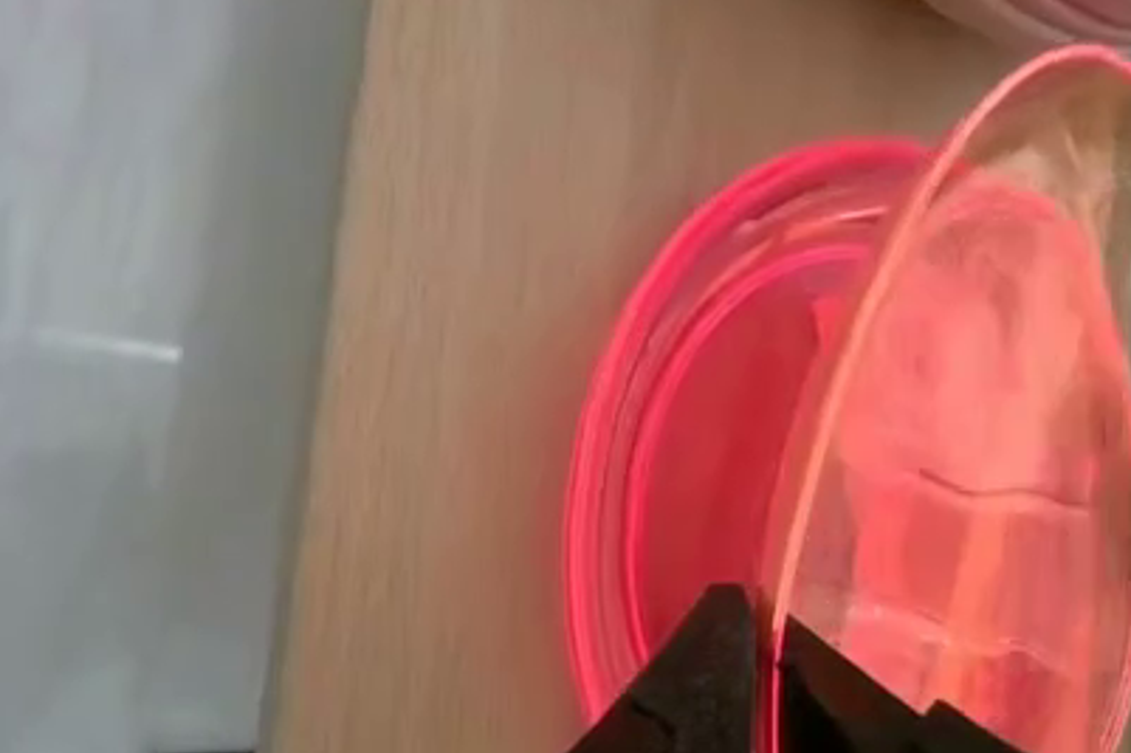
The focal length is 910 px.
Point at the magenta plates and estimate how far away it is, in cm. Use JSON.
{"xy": [678, 486], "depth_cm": 15.9}
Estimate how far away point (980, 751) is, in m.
0.07
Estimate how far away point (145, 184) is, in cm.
24.4
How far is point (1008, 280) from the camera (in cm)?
16.0
